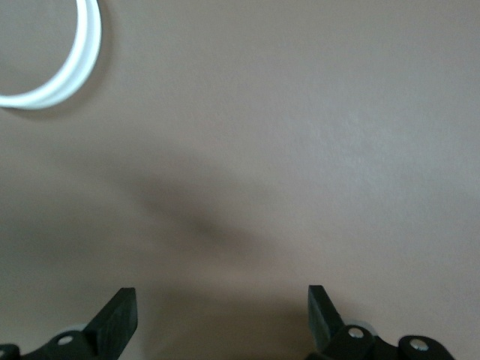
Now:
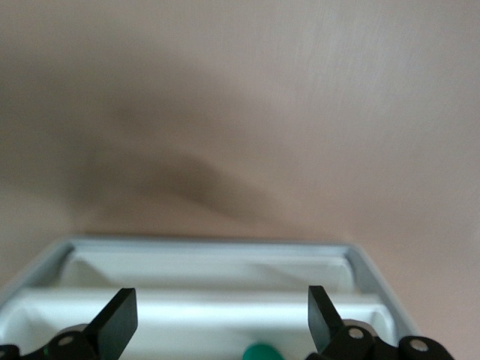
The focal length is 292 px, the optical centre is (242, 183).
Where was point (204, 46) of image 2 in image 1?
[262, 210]
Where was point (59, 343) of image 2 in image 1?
on the gripper
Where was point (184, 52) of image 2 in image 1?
[247, 215]
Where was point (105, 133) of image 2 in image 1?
[181, 275]
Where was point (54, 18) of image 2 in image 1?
[154, 195]
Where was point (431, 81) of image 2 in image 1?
[444, 228]
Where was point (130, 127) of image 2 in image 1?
[201, 271]
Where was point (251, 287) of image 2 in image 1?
out of view
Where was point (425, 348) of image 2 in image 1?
on the gripper
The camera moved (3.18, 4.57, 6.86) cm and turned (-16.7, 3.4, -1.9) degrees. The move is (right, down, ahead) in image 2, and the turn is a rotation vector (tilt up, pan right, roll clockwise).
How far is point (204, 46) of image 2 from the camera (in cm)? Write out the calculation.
In image 1: (262, 210)
Lens distortion: small
With the camera's turn undone = (262, 210) rotated by (16.7, -3.4, 1.9) degrees = (245, 124)
Shift in y = 124 - 46 = 78 px
Pixels from centre = 124 - 183 = -59 px
Depth = (focal length * move down - pixels from centre * move ahead) / shift = (292 * 4.57 - (-59) * 6.86) / 78 = (1334.44 - (-404.74)) / 78 = 1739.18 / 78 = 22.3 cm
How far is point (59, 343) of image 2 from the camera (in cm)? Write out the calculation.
In image 1: it moves with the camera, so can't triangulate
Estimated depth ≈ 10.1 cm
